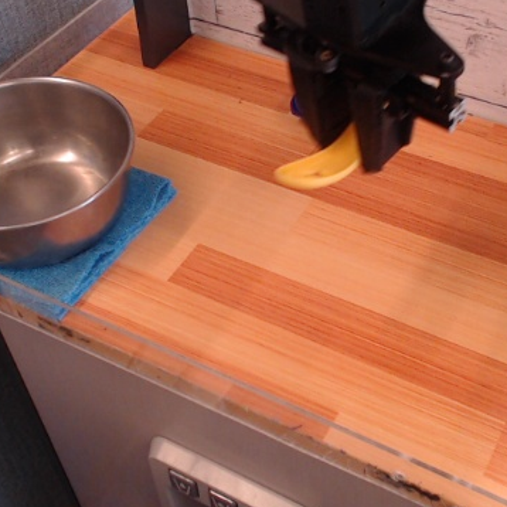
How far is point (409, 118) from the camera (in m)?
0.363
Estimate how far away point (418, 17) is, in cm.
32.9
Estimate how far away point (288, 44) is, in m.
0.352
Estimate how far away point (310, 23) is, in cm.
33.0
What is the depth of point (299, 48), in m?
0.349
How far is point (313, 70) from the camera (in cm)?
35.0
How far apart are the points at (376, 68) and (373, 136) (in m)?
0.030
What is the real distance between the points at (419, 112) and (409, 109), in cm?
0.5
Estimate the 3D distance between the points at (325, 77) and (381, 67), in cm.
3.5
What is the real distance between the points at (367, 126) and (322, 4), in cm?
5.3
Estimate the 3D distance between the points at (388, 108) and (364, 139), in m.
0.024
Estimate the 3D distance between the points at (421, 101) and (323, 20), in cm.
4.8
